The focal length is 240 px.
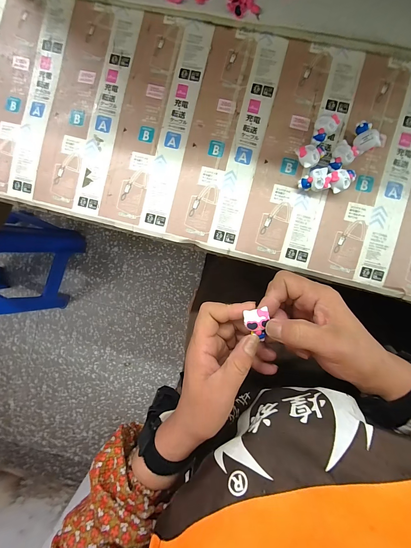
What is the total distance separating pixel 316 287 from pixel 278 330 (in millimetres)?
56

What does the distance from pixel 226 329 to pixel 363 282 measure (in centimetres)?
19.1

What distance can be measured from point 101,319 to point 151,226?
0.91 meters

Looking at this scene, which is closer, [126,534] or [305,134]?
[126,534]

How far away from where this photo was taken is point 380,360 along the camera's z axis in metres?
0.21

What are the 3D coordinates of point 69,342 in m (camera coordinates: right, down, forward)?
(-0.627, 0.317, 1.116)

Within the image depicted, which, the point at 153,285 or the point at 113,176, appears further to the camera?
the point at 153,285

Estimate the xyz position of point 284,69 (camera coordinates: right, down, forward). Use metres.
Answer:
(0.100, -0.257, 0.305)

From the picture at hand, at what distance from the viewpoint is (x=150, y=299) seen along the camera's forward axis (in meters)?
1.07

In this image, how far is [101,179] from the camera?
0.33 metres

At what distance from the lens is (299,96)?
1.003ft

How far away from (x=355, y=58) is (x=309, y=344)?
0.35 m

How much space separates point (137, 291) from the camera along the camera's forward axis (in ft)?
3.53

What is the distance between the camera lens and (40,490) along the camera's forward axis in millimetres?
1004

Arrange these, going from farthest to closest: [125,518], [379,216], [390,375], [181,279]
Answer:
[181,279], [379,216], [125,518], [390,375]

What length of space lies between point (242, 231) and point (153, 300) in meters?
0.83

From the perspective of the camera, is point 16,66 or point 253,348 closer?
point 253,348

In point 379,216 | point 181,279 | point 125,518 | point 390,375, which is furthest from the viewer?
point 181,279

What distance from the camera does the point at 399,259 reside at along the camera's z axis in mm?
302

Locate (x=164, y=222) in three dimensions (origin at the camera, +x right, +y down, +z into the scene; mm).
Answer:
(-55, -68, 323)

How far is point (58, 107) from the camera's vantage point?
32.7cm

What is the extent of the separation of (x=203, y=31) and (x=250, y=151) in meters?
0.17

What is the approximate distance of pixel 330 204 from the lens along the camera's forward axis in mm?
308
